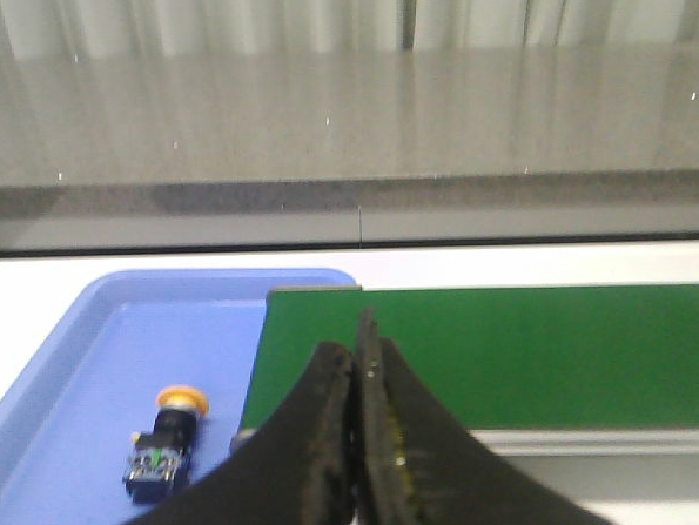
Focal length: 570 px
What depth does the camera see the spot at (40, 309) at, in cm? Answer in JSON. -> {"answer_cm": 57.9}
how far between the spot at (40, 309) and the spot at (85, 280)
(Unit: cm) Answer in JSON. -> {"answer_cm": 5.6}
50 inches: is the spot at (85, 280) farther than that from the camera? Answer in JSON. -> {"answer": false}
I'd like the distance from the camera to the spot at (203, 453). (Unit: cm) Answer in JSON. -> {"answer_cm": 42.1}
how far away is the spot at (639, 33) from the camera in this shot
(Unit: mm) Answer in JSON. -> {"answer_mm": 1150}
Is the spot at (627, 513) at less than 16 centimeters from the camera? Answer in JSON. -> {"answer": false}
